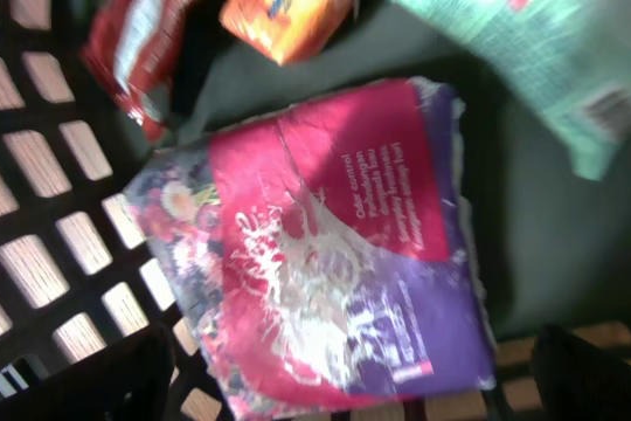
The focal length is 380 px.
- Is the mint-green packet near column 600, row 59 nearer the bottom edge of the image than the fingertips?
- No.
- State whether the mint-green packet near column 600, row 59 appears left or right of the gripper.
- With the gripper as reference, the mint-green packet near column 600, row 59 sits to the right.
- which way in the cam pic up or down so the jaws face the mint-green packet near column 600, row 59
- From the wrist cam's viewpoint, getting the tool on the mint-green packet near column 600, row 59 means going up.
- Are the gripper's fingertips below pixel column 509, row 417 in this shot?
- No.
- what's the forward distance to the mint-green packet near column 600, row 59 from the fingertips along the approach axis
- Moving straight along its axis, the tool tip reaches the level of the mint-green packet near column 600, row 59 after 7.2 centimetres.
